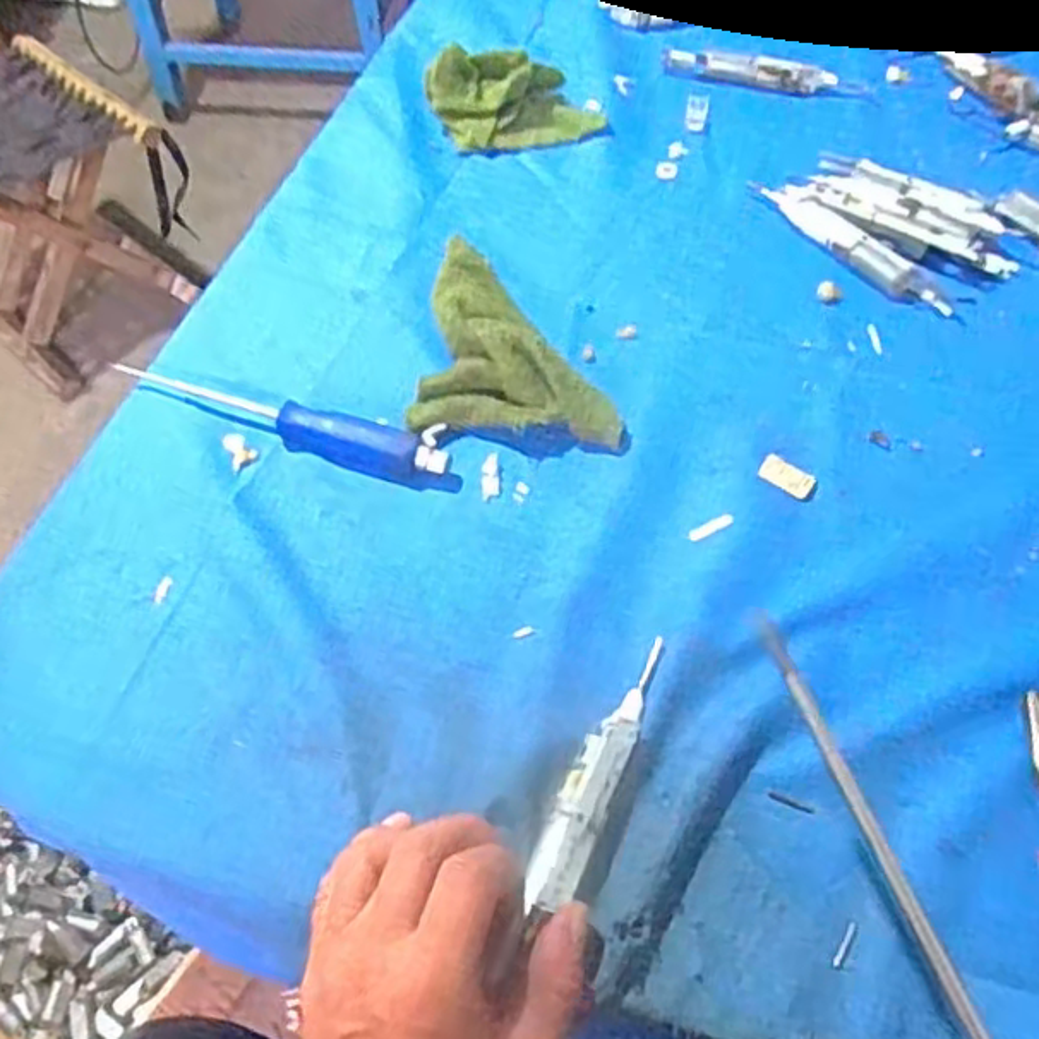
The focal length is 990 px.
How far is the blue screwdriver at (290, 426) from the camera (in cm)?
50.0
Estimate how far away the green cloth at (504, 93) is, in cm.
66.0
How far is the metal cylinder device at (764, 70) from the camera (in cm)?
70.4
